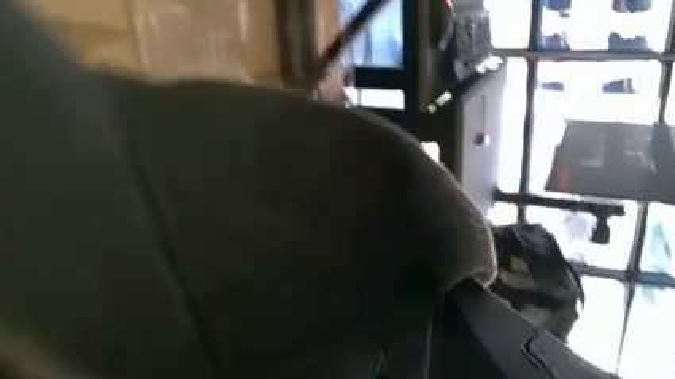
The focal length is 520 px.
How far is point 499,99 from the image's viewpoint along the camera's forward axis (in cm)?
149.4

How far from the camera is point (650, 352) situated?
384.6 cm

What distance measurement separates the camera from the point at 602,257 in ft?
12.462

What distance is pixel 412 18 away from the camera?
1.128 meters

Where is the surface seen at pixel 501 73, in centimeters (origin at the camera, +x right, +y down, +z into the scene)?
(47.7, -33.7, 145.8)

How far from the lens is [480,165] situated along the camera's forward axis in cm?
142.8

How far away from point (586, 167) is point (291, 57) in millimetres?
874

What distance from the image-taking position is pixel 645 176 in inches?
45.65

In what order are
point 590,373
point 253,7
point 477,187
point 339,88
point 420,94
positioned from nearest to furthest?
point 590,373 < point 253,7 < point 339,88 < point 420,94 < point 477,187

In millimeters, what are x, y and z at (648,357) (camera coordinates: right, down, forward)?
(2514, 1362, 3869)

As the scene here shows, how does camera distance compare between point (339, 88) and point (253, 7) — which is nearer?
point (253, 7)

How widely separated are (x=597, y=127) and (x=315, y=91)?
3.533ft

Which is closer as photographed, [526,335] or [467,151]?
[526,335]

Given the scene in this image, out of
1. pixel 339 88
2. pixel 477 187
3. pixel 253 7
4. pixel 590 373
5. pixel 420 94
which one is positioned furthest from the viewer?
pixel 477 187

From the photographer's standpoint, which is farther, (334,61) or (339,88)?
(339,88)

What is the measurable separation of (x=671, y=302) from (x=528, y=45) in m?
2.230

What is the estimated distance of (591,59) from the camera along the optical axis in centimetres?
330.7

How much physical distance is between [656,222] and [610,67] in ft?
3.945

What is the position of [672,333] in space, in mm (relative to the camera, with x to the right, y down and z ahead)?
(2606, 1125, 3708)

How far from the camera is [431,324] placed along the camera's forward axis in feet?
0.250

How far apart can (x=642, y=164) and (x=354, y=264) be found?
1.324 metres

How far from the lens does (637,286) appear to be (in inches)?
146.76

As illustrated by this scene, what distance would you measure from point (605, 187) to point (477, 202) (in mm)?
396
